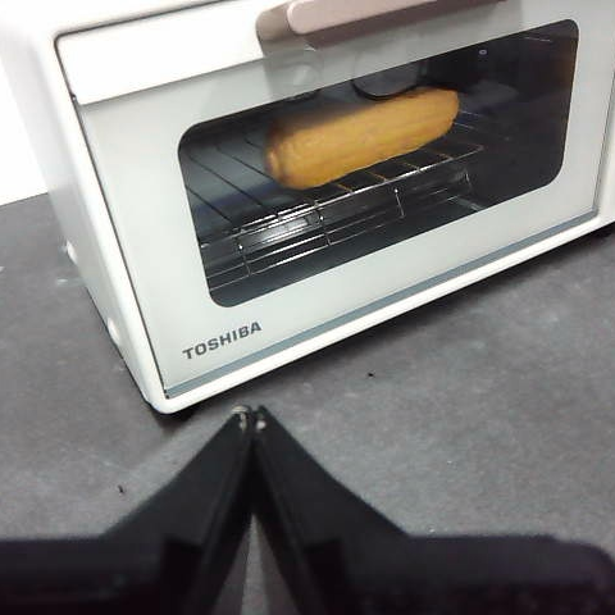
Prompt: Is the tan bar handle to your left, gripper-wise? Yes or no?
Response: No

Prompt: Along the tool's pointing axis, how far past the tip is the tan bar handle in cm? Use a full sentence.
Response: Along where the gripper points, the separation between its tips and the tan bar handle is 12.1 centimeters.

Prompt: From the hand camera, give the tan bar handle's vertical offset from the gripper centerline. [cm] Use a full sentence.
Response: In the gripper's frame, the tan bar handle sits relative to its pointing line, up or down, at 9.4 centimeters up.

